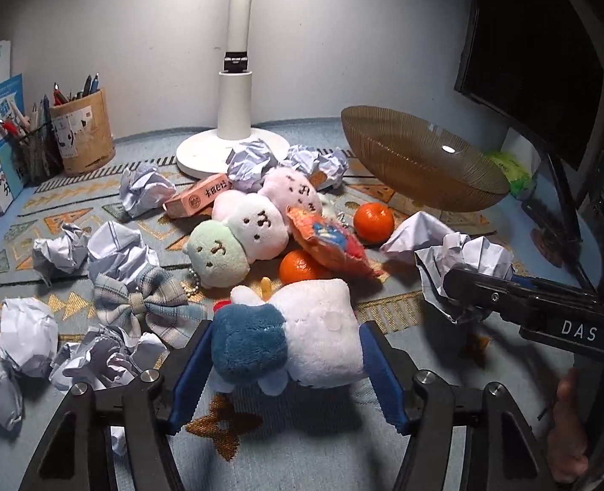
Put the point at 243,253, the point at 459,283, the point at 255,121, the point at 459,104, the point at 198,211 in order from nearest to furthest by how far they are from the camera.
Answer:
the point at 459,283 → the point at 243,253 → the point at 198,211 → the point at 255,121 → the point at 459,104

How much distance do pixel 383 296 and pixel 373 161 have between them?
0.157 meters

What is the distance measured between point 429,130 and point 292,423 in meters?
0.493

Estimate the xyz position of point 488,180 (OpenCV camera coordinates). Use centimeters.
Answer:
(29.2, -10.4, 32.3)

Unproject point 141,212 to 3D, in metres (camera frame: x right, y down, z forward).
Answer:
(-0.165, -0.036, 0.231)

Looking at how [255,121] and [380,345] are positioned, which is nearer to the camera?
[380,345]

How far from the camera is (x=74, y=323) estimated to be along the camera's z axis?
138mm

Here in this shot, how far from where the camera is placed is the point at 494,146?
56.7 cm

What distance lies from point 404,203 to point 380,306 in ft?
0.563

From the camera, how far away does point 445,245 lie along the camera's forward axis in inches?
6.09

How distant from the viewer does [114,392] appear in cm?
6.0

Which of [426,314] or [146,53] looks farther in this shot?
[146,53]

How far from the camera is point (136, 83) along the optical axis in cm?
29.7

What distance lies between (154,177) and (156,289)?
126 millimetres

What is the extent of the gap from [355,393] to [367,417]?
18mm

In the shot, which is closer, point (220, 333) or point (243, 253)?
point (220, 333)

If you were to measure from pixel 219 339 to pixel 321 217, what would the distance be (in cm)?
11.2

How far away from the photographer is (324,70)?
0.375 m

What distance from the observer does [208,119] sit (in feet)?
1.269

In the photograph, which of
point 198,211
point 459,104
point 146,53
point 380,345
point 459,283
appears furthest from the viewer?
point 459,104

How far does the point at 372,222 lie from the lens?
232mm

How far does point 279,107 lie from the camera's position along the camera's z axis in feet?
1.335

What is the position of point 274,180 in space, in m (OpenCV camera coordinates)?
(-0.021, -0.050, 0.195)
